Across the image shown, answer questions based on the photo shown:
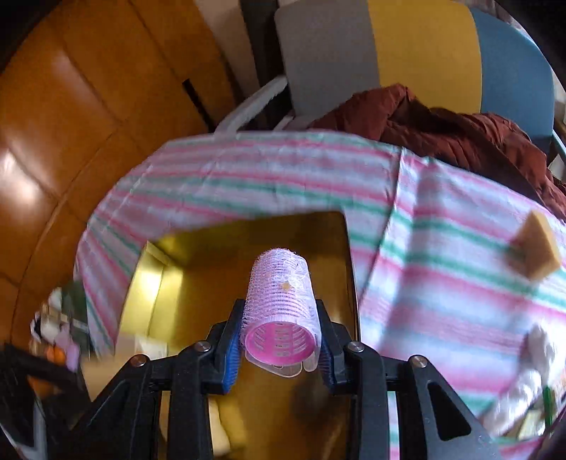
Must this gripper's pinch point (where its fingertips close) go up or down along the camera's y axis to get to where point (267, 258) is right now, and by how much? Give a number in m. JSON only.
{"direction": "up", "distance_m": 0.030}

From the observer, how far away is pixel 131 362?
0.061 meters

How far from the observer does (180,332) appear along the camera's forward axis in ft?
0.803

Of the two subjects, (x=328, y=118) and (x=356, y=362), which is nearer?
(x=356, y=362)

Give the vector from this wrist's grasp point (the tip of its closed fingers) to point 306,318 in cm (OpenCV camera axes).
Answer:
(1.1, -0.6, -4.2)

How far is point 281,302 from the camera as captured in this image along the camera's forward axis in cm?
9.3

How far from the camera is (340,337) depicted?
85mm

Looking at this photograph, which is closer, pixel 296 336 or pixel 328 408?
pixel 296 336

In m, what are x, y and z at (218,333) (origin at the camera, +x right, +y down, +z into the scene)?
(-0.026, 0.037, 0.087)

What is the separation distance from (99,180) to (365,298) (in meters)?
0.957

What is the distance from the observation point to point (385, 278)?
0.661 feet

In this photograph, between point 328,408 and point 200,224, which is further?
point 200,224

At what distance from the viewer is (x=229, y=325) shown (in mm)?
91

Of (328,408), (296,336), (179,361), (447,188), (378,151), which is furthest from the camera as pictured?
(378,151)

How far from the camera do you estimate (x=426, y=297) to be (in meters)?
0.174

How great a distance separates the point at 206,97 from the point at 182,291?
1.108 metres

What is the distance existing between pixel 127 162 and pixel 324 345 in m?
0.994

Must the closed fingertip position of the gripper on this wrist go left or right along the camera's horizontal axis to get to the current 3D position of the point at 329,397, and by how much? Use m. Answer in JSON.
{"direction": "right", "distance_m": 0.046}

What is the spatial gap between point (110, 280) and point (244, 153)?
15.40 inches

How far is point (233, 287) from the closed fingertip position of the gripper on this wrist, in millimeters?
136

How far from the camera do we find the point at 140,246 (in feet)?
1.224

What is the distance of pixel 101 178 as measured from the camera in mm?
627

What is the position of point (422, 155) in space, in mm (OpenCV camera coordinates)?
(252, -160, 295)

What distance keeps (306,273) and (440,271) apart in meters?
0.166

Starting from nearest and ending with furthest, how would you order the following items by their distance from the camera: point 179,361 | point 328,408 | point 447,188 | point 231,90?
point 179,361
point 328,408
point 447,188
point 231,90

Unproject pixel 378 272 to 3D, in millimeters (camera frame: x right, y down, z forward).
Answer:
(102, 25, 204)

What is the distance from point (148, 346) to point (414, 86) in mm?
933
